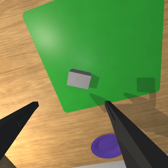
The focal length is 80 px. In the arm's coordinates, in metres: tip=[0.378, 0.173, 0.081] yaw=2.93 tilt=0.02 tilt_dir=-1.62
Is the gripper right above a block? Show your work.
Block: pixel (78, 78)
Going straight down, the gripper lands at: (77, 81)
Error right in the image: about 0.004 m
Error up in the image: about 0.008 m
Image right, in the arm's axes = (cos(yaw), sin(yaw)) = (cos(2.93), sin(2.93)) = (-0.978, 0.210)
Image up, in the arm's axes = (-sin(yaw), cos(yaw)) = (-0.210, -0.978)
Move = error right * image right + error up * image up = 0.004 * (-0.978, 0.210) + 0.008 * (-0.210, -0.978) = (-0.006, -0.007) m
Goal = tip + move = (0.378, 0.173) + (-0.006, -0.007) = (0.372, 0.166) m
Length of the move = sqrt((-0.006)^2 + (-0.007)^2) = 0.009 m
Lined up (within 0.02 m)? 0.009 < 0.02, so yes
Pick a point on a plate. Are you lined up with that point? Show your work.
Plate: pixel (106, 146)
Going straight down, the gripper lands at: (77, 81)
Error right in the image: about 0.131 m
Error up in the image: about -0.370 m
Image right, in the arm's axes = (cos(yaw), sin(yaw)) = (cos(2.93), sin(2.93)) = (-0.978, 0.210)
Image up, in the arm's axes = (-sin(yaw), cos(yaw)) = (-0.210, -0.978)
Move = error right * image right + error up * image up = 0.131 * (-0.978, 0.210) + (-0.370) * (-0.210, -0.978) = (-0.050, 0.389) m
Goal = tip + move = (0.378, 0.173) + (-0.050, 0.389) = (0.328, 0.562) m
Length of the move = sqrt((-0.050)^2 + 0.389^2) = 0.392 m
Lined up (within 0.02 m)? 0.392 >= 0.02, so no
